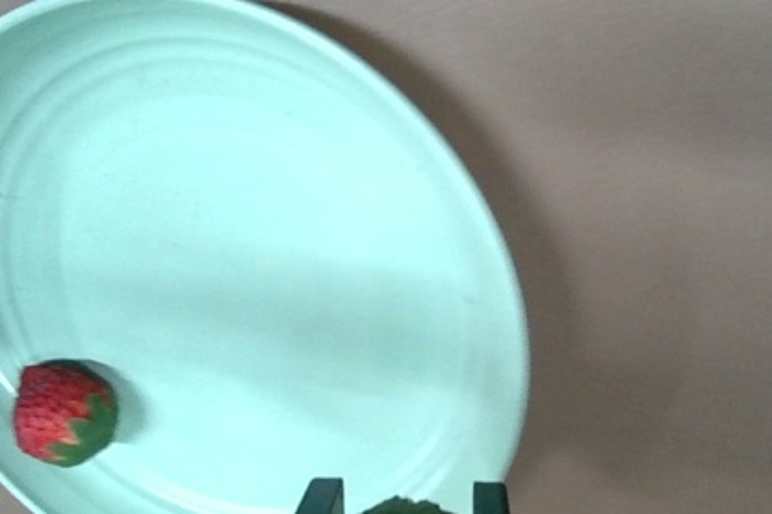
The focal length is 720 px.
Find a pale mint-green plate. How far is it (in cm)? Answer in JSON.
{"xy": [158, 184], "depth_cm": 22.0}
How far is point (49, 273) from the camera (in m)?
0.237
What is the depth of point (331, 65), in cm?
17.9
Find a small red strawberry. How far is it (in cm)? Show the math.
Position in the image: (64, 412)
Opposite edges: (64, 360), (64, 466)
Span in pixels = 466 − 360 = 106 px
Real span ≈ 3.5 cm
Distance from the camera = focal length × real span ÷ span in pixels = 720 × 3.5 ÷ 106 = 23.8 cm
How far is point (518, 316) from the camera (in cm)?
18.6
